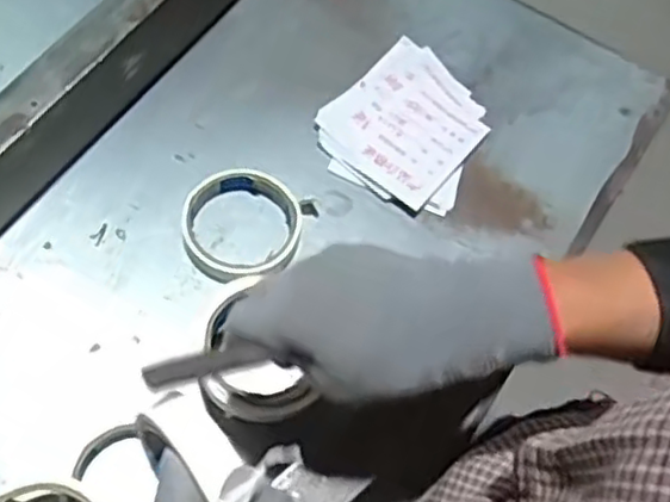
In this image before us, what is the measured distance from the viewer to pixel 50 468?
0.52 m

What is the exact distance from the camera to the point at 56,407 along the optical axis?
1.762 feet

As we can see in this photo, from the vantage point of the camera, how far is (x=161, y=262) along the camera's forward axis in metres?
0.59

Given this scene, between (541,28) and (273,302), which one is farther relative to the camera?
(541,28)

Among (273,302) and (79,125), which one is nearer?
(273,302)

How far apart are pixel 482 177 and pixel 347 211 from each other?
0.378 feet

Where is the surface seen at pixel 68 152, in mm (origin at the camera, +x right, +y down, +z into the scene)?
(-201, -75, 580)

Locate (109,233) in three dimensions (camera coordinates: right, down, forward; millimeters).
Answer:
(-173, -14, 593)

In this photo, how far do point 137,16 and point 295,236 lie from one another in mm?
205

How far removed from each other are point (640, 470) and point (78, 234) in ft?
1.43

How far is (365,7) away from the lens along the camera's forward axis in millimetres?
703

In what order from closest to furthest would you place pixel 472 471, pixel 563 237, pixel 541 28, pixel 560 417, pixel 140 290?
pixel 472 471, pixel 560 417, pixel 140 290, pixel 563 237, pixel 541 28

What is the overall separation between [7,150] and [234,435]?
25.2 centimetres

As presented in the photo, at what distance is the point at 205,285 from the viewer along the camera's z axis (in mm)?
586

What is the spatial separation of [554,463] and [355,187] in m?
0.33

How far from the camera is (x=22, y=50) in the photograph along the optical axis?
651 millimetres

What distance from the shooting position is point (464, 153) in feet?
2.12

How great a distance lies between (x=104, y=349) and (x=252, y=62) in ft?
0.90

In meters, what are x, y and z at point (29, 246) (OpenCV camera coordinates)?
(-0.230, -0.003, 0.578)

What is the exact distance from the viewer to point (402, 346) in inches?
13.85

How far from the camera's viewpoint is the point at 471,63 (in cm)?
69.4

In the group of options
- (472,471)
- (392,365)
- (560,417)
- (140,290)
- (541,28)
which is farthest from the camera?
(541,28)

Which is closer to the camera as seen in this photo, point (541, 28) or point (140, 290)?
point (140, 290)
